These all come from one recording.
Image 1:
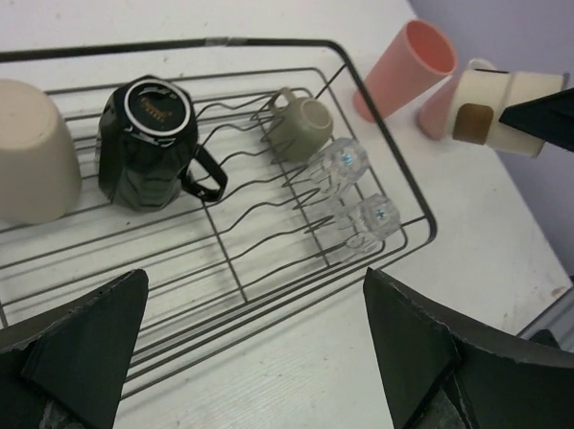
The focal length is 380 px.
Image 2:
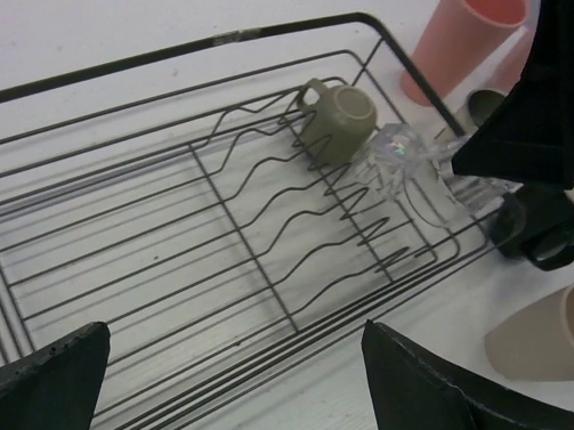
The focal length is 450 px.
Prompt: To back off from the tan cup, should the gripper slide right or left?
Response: Left

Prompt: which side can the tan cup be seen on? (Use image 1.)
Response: Left

